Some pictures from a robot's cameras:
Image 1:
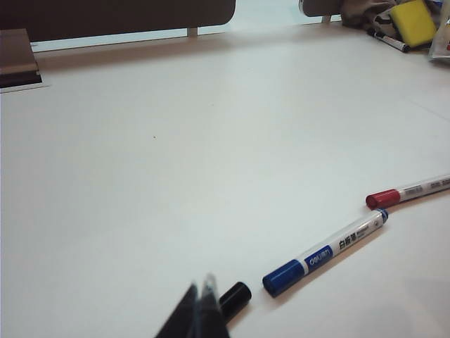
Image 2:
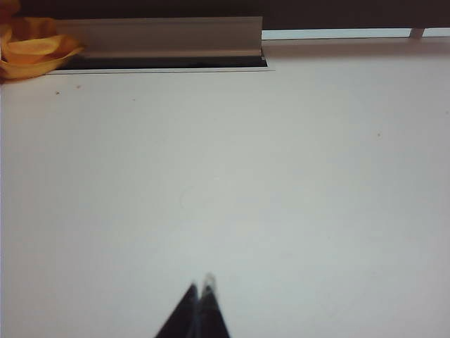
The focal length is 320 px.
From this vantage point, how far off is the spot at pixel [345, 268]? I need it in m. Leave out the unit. 0.232
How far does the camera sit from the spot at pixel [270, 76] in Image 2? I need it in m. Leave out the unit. 0.501
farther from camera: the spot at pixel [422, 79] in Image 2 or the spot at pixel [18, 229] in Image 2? spot at pixel [422, 79] in Image 2
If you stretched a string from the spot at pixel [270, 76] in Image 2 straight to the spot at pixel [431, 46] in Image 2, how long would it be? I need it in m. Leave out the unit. 0.345
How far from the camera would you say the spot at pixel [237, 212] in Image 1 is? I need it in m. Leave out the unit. 0.309
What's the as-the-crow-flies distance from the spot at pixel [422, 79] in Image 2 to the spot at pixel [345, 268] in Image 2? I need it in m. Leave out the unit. 0.392
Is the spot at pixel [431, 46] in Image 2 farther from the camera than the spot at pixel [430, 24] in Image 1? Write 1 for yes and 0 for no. 0
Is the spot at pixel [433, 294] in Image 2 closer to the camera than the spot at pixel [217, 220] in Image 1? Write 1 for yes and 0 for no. 1
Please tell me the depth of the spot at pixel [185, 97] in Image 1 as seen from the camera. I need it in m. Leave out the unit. 0.491
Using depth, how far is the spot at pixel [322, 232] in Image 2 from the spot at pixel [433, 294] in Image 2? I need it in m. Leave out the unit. 0.082
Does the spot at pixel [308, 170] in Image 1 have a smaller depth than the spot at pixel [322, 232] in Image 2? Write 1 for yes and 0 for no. 0
